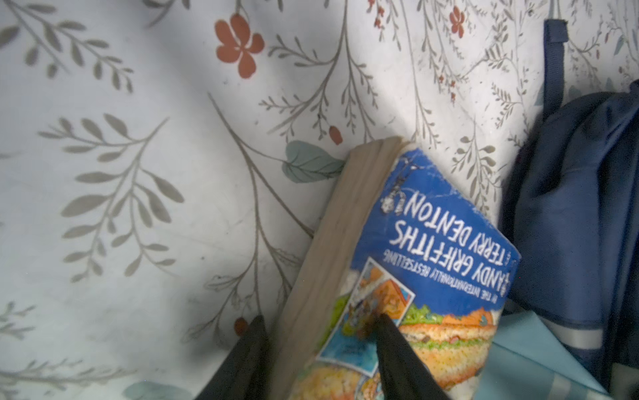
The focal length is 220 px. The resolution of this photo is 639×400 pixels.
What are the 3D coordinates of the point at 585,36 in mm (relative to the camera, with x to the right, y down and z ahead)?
(235, -135, 198)

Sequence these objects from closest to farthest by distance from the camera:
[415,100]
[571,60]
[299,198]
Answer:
1. [299,198]
2. [415,100]
3. [571,60]

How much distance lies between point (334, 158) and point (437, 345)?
9.8 centimetres

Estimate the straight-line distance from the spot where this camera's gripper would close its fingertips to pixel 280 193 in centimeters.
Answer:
5.6

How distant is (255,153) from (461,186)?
131mm

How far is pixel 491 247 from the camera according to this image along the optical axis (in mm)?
119

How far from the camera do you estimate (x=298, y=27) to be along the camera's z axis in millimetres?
91

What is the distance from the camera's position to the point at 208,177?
0.082 m

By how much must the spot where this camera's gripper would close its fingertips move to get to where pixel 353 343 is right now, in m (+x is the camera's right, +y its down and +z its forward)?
(0.013, -0.002, -0.013)

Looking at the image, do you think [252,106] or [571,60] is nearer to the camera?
[252,106]

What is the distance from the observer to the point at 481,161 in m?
0.152

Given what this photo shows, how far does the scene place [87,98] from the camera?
0.066 metres

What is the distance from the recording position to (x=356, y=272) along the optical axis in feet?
0.259

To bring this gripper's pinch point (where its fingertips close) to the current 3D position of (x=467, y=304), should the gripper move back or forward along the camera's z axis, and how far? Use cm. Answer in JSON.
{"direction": "forward", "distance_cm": 2.2}

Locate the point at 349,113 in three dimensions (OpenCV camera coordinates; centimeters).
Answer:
(1.4, -3.8, 10.5)

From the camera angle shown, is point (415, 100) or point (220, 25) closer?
point (220, 25)

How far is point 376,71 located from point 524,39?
5.37 inches

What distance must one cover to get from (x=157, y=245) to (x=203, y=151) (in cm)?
3.5

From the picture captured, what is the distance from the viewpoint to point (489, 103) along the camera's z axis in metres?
0.149

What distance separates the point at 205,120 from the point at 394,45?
0.316 ft

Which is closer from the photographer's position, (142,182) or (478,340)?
(142,182)

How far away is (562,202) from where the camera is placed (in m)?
0.134

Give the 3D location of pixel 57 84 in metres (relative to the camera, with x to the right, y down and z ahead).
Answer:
(-0.075, -0.031, 0.064)

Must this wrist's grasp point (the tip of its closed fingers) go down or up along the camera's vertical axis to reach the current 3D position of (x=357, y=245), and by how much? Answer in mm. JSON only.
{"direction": "up", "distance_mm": 36}

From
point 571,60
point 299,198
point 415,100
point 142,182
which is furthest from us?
point 571,60

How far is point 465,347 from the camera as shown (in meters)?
0.122

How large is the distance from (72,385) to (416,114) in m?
0.174
